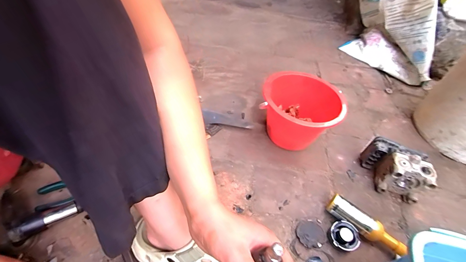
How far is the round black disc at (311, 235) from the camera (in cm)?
47.3
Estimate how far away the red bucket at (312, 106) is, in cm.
59.6
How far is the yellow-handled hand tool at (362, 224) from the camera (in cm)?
47.8
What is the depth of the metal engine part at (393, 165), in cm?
54.0
